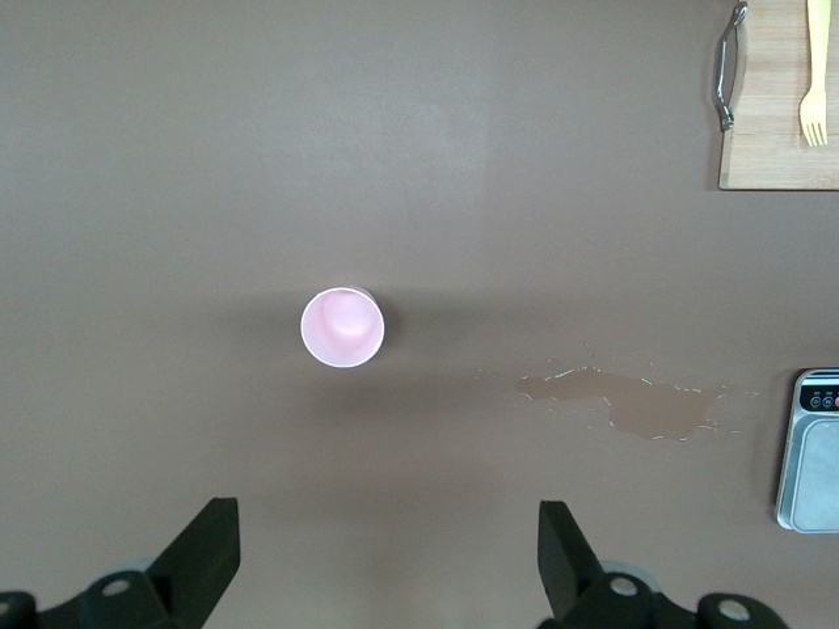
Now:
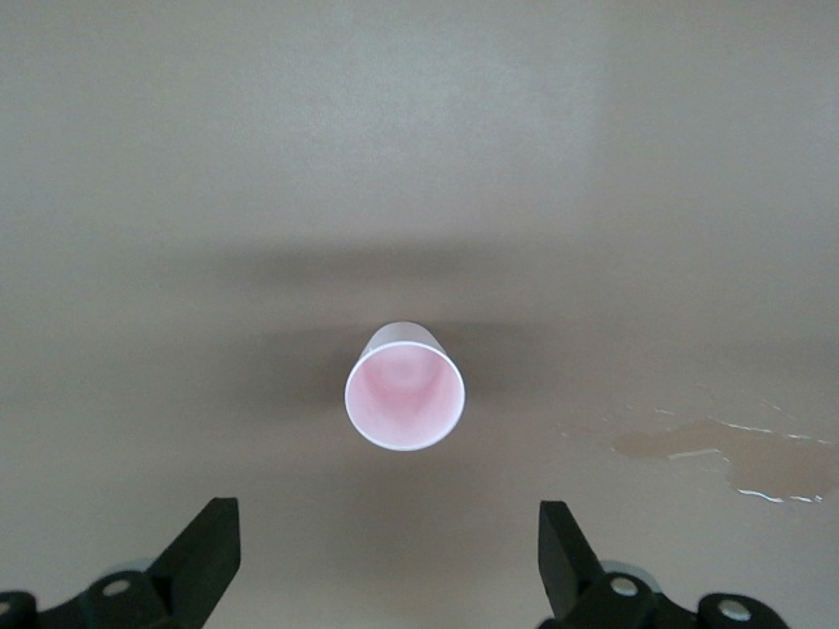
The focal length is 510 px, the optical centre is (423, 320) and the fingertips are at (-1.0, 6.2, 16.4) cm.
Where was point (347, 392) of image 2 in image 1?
[302, 323]
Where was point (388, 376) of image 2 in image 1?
[335, 319]
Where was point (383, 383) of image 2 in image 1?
[331, 323]
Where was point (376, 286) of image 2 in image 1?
[333, 259]
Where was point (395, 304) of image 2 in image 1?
[346, 274]
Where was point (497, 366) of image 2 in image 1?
[421, 321]
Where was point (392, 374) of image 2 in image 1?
[338, 317]
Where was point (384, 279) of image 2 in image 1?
[338, 255]
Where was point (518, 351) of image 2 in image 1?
[437, 310]
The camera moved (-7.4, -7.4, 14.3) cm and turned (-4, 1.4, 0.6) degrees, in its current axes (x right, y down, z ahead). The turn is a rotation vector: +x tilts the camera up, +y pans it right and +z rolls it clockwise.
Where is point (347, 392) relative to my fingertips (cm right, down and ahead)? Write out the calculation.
In image 1: (302, 323)
Lens distortion: small
With the camera's turn undone = (302, 323) rotated by (4, -1.4, -0.6) degrees = (288, 289)
Parallax in y = 289 - 392 = -103 px
Pixels from centre = 289 - 320 = -31 px
Depth = (focal length * move down - pixels from centre * move ahead) / parallax = (510 * (-7.4) - (-31) * 14.3) / (-103) = (-3774 - (-443.3)) / (-103) = -3330.7 / (-103) = 32.3 cm
Right of the camera = (x - centre x) * depth / focal length = (347 - 423) * 32.3 / 510 = -4.8 cm
Down from the camera = (y - centre y) * depth / focal length = (392 - 320) * 32.3 / 510 = 4.6 cm
From the fingertips = (right, down, depth) - fingertips = (-4.8, 4.6, 32.3) - (-1.0, 6.2, 16.4) = (-3.8, -1.6, 15.9) cm
Between the fingers? no
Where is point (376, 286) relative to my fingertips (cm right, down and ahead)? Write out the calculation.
In image 1: (333, 259)
Lens distortion: small
With the camera's turn undone = (333, 259) rotated by (4, -1.4, -0.6) degrees = (318, 223)
Parallax in y = 223 - 286 = -63 px
Pixels from centre = 223 - 320 = -97 px
Depth = (focal length * move down - pixels from centre * move ahead) / parallax = (510 * (-7.4) - (-97) * 14.3) / (-63) = (-3774 - (-1387.1)) / (-63) = -2386.9 / (-63) = 37.9 cm
Right of the camera = (x - centre x) * depth / focal length = (376 - 423) * 37.9 / 510 = -3.5 cm
Down from the camera = (y - centre y) * depth / focal length = (286 - 320) * 37.9 / 510 = -2.5 cm
From the fingertips = (right, down, depth) - fingertips = (-3.5, -2.5, 37.9) - (-1.0, 6.2, 16.4) = (-2.5, -8.7, 21.5) cm
Between the fingers? no
